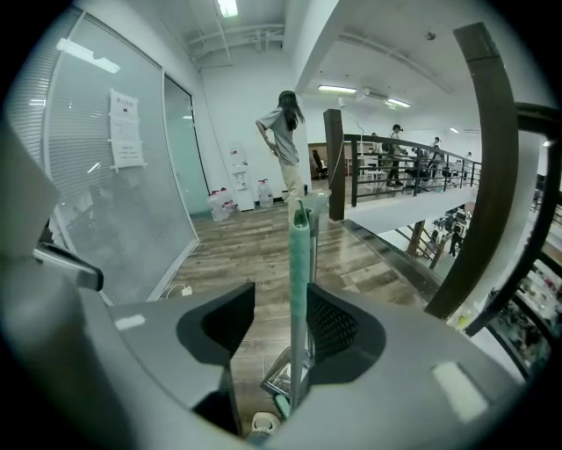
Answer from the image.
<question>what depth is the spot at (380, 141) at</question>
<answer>134 cm</answer>
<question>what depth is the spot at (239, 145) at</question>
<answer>225 cm</answer>
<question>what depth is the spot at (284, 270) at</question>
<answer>98 cm</answer>
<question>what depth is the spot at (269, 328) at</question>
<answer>58 cm</answer>
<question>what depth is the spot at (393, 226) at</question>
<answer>171 cm</answer>
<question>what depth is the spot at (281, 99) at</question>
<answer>110 cm</answer>
